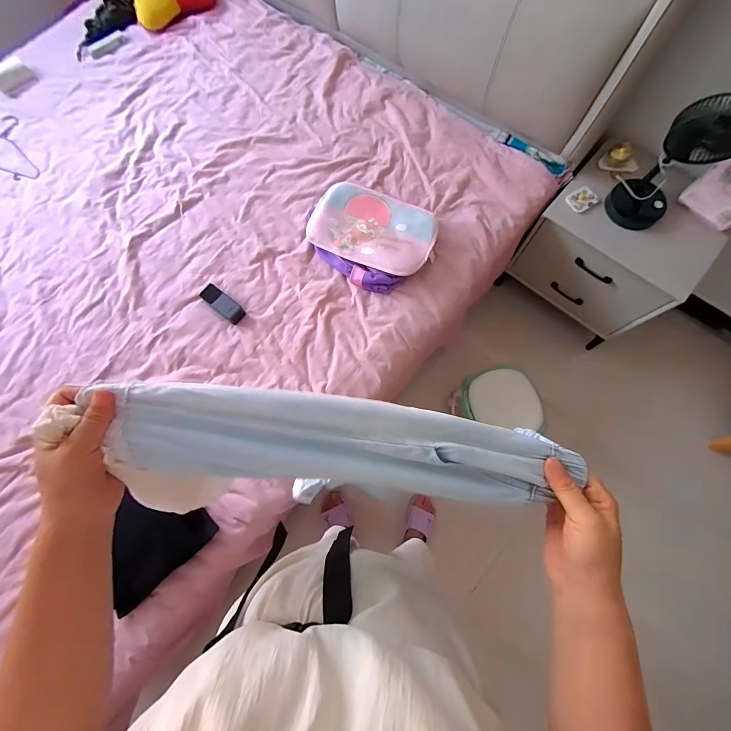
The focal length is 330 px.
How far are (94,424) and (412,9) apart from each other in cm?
133.4

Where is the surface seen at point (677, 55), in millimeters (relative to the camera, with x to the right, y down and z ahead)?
(793, -787, 846)

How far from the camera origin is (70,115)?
3.819 feet

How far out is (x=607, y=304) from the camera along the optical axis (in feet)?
3.701

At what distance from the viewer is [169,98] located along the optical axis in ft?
3.856

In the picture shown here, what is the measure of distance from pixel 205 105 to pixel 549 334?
1604 millimetres

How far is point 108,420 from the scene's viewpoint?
1.003ft

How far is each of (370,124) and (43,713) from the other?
1417 mm

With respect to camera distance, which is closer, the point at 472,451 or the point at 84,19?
the point at 472,451

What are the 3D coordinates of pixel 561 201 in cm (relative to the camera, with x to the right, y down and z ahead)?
(59.9, -50.1, 101.8)

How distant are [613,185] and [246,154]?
118.5cm

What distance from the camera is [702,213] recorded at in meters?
0.962

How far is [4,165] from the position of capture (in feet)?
3.710

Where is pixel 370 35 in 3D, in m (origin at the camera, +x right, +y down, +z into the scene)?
(0.017, -1.108, 1.118)

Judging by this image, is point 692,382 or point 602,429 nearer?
point 692,382

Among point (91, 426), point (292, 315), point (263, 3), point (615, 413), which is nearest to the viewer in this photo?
point (91, 426)

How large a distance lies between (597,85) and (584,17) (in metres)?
0.147

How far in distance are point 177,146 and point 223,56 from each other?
1.373ft

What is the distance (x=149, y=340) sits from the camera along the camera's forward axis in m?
0.958

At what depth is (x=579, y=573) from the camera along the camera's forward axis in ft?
0.928

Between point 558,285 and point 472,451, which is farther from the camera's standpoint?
point 558,285

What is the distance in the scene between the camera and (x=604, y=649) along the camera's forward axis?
0.862 feet

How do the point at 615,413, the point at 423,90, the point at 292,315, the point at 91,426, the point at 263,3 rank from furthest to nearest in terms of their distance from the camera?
the point at 615,413
the point at 263,3
the point at 423,90
the point at 292,315
the point at 91,426
